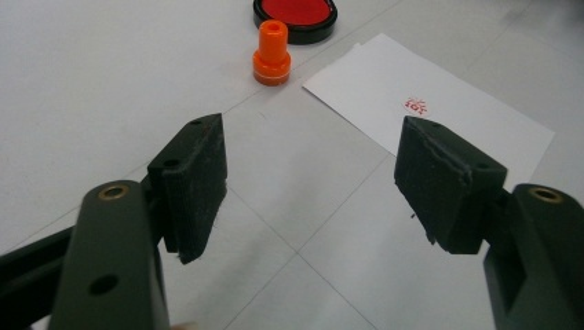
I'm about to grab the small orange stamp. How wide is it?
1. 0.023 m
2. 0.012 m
1
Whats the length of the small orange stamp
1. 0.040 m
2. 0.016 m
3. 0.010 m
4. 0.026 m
1
